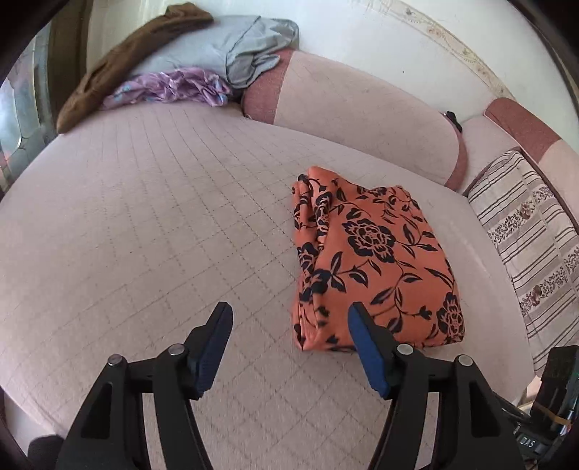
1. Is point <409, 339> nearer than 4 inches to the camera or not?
No.
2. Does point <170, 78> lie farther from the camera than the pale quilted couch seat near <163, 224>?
Yes.
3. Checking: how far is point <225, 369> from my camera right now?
6.8 inches.
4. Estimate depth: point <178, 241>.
9.5 inches.
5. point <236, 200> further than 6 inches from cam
Yes.
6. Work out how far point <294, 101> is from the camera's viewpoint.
20.4 inches.
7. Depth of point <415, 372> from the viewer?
2.5 inches.
